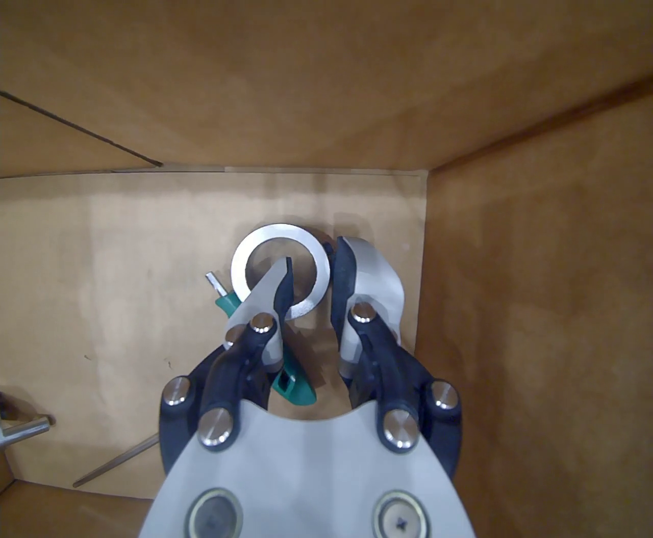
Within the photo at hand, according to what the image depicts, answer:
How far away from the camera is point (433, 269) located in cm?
13.4

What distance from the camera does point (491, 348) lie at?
94 mm

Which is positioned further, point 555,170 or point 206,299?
point 206,299

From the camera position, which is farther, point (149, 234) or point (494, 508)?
point (149, 234)

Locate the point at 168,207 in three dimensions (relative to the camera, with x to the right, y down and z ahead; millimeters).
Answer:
(-81, -29, 130)

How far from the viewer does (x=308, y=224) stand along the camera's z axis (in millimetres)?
135

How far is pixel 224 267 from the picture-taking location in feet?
0.445

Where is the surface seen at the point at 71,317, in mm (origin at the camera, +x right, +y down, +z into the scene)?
(-145, 33, 136)

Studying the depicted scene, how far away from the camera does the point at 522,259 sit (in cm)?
8.2

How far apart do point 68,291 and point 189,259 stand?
7.5cm

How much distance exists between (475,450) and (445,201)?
11.6cm

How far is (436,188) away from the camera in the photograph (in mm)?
132

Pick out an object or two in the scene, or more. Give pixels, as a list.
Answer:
- silver metal ring (280,231)

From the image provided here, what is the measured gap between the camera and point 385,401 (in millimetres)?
63

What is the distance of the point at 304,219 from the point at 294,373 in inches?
3.31

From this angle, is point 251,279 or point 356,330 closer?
point 356,330

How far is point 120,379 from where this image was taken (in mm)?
142

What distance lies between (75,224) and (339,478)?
17.4cm
